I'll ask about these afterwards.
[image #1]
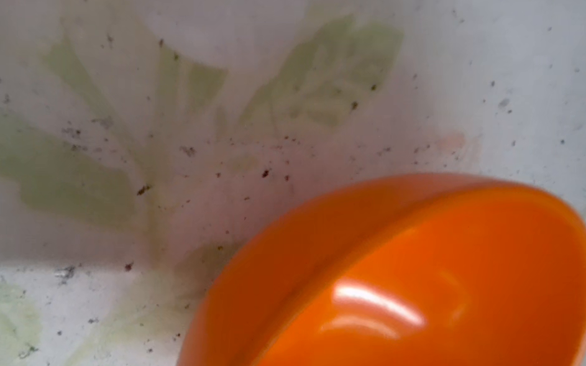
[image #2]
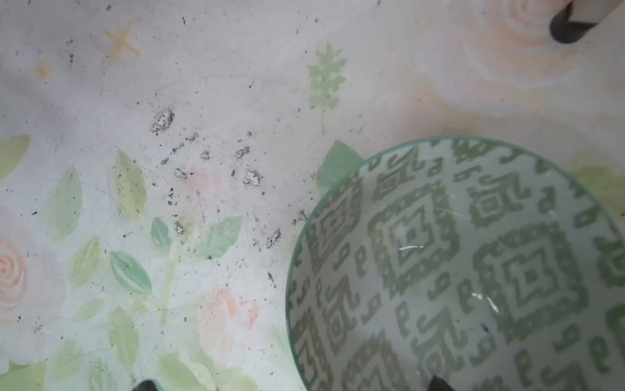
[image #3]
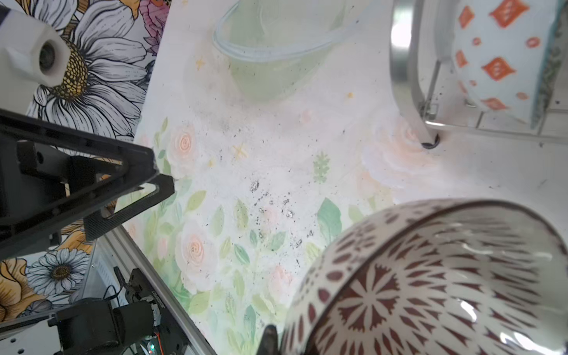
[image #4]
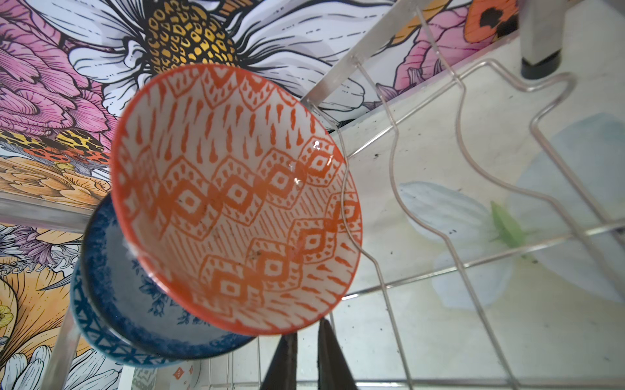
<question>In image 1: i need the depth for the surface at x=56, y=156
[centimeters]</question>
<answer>9.1</answer>
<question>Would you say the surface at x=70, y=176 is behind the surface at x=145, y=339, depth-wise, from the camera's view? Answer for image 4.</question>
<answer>Yep.</answer>
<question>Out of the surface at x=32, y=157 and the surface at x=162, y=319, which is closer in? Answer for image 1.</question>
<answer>surface at x=32, y=157</answer>
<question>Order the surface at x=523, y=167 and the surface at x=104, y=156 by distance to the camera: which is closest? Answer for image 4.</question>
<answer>surface at x=523, y=167</answer>
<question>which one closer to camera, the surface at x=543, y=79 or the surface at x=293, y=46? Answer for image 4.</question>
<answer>surface at x=543, y=79</answer>
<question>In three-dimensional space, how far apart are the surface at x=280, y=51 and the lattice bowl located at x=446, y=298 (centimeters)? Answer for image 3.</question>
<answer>33.6</answer>
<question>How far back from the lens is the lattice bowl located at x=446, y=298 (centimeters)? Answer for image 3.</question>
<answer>11.9</answer>
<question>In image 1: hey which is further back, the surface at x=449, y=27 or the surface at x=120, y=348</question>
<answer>surface at x=449, y=27</answer>
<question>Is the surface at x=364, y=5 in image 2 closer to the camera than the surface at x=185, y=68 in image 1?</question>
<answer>Nope.</answer>
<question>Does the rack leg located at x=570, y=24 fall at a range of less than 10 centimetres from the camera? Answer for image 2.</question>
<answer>Nope.</answer>
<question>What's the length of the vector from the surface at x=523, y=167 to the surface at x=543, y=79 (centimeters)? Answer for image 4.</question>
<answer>5.1</answer>
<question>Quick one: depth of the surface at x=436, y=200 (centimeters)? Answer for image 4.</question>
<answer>14.8</answer>
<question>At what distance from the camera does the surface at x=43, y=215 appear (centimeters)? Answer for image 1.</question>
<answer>9.4</answer>
